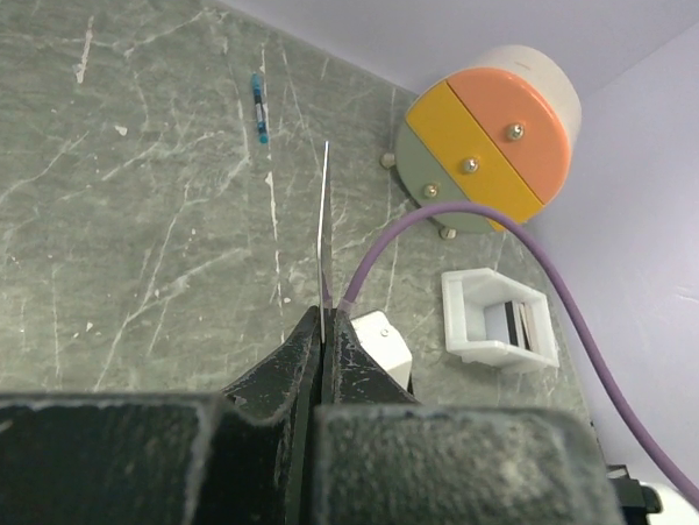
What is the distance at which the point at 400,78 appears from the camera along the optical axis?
34.03 inches

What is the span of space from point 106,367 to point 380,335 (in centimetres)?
25.0

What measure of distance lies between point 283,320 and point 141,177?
21.8cm

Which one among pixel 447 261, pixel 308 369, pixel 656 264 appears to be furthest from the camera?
pixel 656 264

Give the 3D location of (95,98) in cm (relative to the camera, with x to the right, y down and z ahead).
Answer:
(-27.6, -17.8, 49.1)

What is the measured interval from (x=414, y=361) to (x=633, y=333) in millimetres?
474

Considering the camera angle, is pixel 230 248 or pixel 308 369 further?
pixel 230 248

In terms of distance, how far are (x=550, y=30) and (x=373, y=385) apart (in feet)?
2.944

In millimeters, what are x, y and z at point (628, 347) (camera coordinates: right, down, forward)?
(507, 154, 819)

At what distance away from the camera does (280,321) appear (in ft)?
1.687

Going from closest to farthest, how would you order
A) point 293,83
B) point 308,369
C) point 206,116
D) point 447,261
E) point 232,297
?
point 308,369 < point 232,297 < point 206,116 < point 293,83 < point 447,261

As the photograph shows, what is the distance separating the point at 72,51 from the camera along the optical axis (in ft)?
1.628

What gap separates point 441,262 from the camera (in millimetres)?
729

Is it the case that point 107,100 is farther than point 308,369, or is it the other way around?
point 107,100

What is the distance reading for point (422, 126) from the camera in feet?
2.132

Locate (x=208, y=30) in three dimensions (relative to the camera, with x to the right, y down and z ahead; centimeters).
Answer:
(-19.7, -32.3, 63.2)

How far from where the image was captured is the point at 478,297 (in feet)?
2.352

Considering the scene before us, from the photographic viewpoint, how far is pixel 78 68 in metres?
0.493

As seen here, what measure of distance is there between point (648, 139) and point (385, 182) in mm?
520

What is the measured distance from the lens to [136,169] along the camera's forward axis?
48.6cm

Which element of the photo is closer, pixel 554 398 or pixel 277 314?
pixel 277 314

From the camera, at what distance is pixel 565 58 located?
2.806ft

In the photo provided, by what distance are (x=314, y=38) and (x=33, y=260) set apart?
1.852 ft
